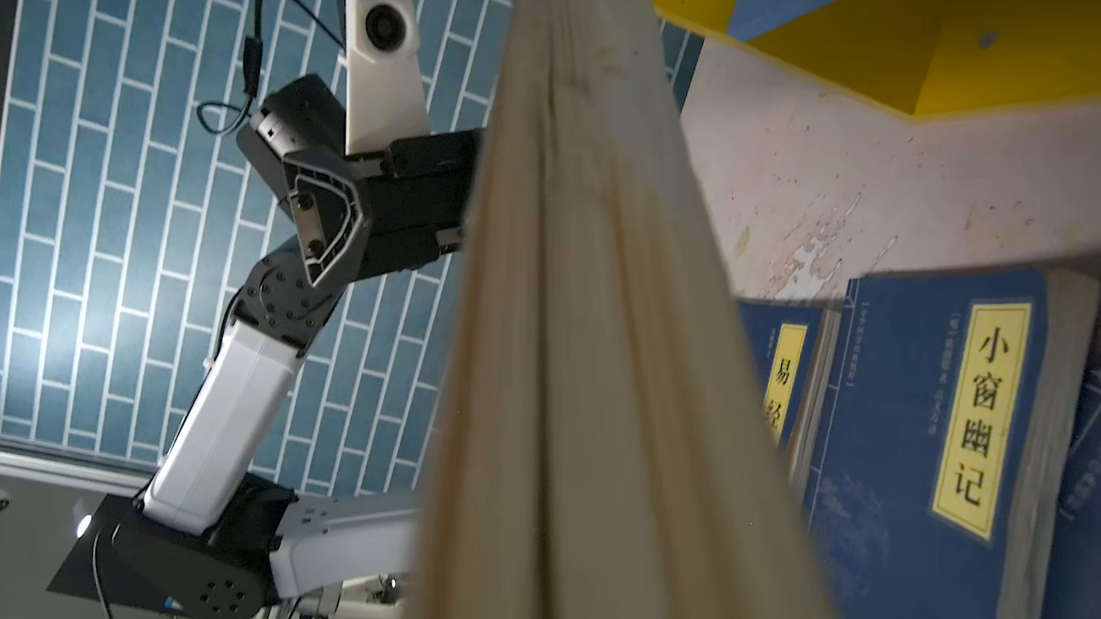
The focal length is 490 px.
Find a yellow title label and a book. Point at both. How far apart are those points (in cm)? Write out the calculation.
Yellow title label: at (998, 330), depth ≈ 21.7 cm
Book: at (944, 431), depth ≈ 23.0 cm
Difference in the image plane ≈ 4.7 cm
Depth difference = 23.0 − 21.7 = 1.3 cm
Straight-line distance = √(difference in the image plane² + depth difference²) = √(4.7² + 1.3²) = 4.9 cm
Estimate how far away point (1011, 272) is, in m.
0.215
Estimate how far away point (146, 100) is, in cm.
62.8
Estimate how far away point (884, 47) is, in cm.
29.1
